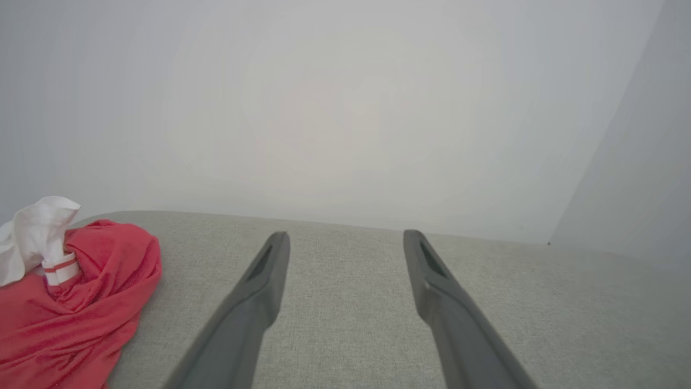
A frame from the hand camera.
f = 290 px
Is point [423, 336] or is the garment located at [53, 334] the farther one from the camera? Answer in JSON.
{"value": "point [423, 336]"}
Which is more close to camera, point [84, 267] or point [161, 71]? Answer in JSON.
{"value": "point [84, 267]"}
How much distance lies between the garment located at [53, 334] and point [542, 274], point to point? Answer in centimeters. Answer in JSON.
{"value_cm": 48.5}
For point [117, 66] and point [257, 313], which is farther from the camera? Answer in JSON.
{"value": "point [117, 66]"}
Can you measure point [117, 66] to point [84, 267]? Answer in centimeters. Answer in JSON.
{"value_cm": 41.6}
